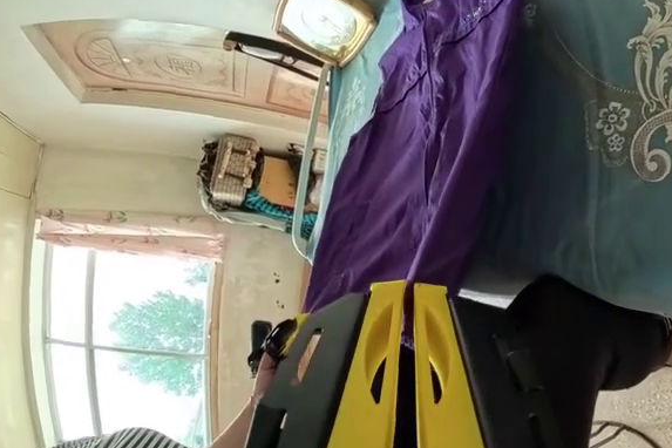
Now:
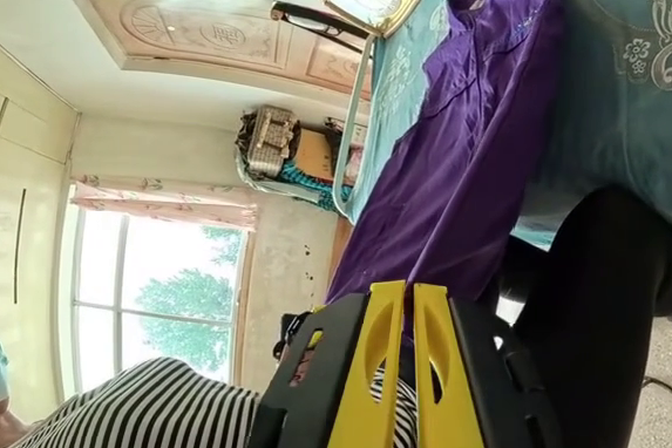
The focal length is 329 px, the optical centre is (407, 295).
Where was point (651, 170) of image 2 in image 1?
[622, 281]
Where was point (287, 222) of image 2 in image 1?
[255, 250]
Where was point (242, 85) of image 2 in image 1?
[201, 114]
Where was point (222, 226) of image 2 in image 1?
[188, 258]
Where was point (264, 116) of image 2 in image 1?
[225, 145]
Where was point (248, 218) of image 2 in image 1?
[214, 249]
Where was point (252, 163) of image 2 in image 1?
[215, 194]
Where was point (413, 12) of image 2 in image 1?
[368, 40]
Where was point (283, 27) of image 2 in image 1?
[238, 57]
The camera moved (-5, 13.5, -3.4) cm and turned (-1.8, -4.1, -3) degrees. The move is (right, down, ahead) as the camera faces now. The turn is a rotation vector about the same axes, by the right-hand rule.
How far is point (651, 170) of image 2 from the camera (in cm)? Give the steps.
Same point in image 1: (622, 281)
Lens distortion: too large to triangulate
Depth ≈ 31.7 cm
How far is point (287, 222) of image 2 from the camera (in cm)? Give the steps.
Same point in image 1: (255, 250)
Lens distortion: too large to triangulate
Depth ≈ 337.8 cm
